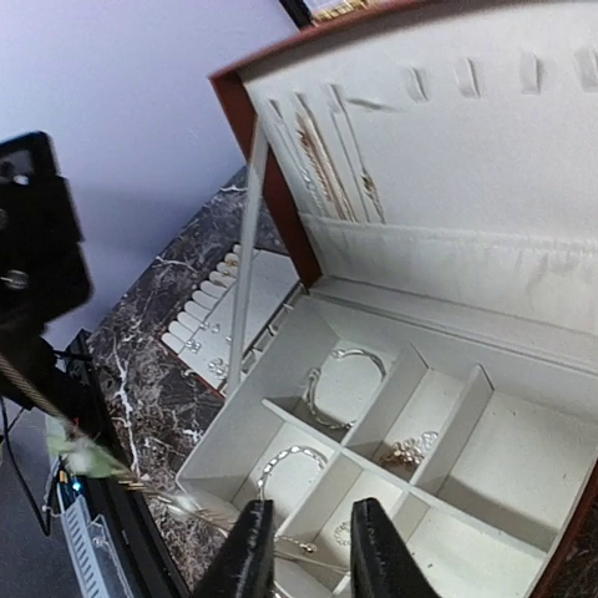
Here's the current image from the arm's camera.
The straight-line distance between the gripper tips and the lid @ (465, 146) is 15.9 centimetres.
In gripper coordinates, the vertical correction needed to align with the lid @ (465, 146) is 7.4 centimetres up.
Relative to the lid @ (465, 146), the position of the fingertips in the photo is lower.
